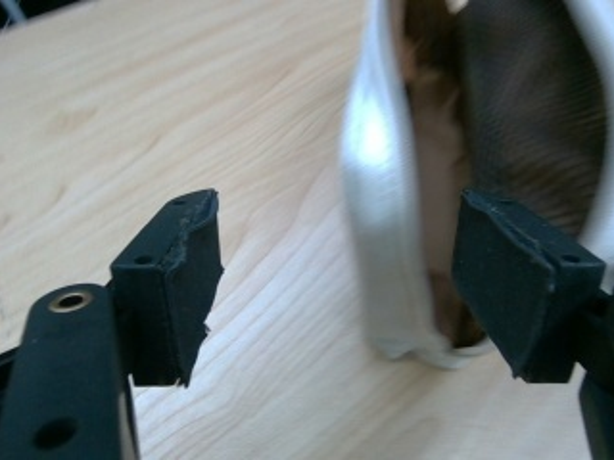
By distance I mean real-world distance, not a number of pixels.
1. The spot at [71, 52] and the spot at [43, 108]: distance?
7.7 cm
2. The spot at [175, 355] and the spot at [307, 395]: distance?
9.9 cm
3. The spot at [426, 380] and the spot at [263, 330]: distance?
7.2 cm
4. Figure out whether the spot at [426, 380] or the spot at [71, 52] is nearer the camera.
the spot at [426, 380]
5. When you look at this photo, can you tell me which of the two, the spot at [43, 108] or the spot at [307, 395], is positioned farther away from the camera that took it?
the spot at [43, 108]
